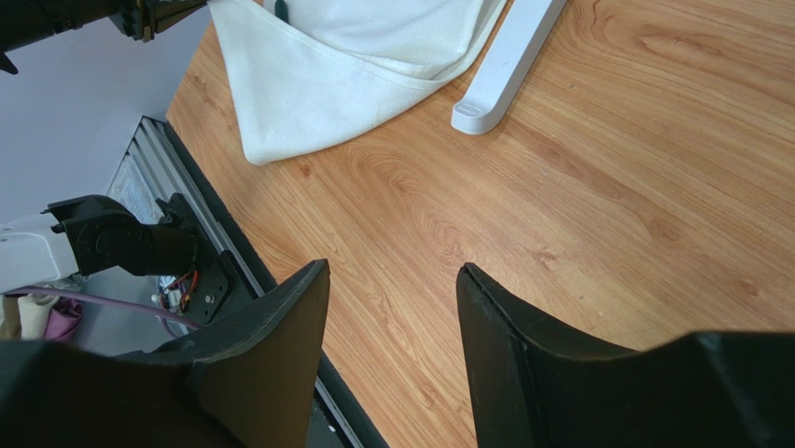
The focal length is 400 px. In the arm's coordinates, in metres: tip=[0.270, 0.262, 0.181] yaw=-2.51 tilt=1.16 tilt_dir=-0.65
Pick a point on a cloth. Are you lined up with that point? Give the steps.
Cloth: pixel (329, 72)
Spot straight below the gripper: (525, 283)
Offset right in the picture ~ -0.186 m
Offset up in the picture ~ 0.227 m
Picture right, in the arm's axes = (cos(yaw), sin(yaw)) = (cos(-2.51), sin(-2.51)) = (-0.807, -0.590)
Picture up, in the arm's axes = (-sin(yaw), cos(yaw)) = (0.590, -0.807)
Move = offset right * picture right + offset up * picture up = -0.186 * (-0.807, -0.590) + 0.227 * (0.590, -0.807) = (0.284, -0.073) m
New position = tip + move = (0.270, 0.262) + (0.284, -0.073) = (0.554, 0.189) m
Distance to move = sqrt(0.284**2 + (-0.073)**2) = 0.293 m
Lined up (within 0.02 m)? 0.293 >= 0.02, so no
